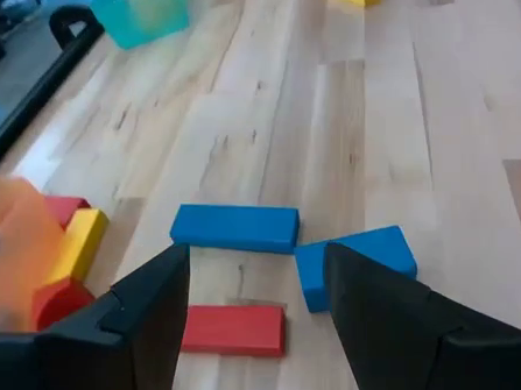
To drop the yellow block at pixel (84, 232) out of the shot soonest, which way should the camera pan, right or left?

right

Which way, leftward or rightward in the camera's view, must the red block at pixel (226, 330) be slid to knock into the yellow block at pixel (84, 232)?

leftward

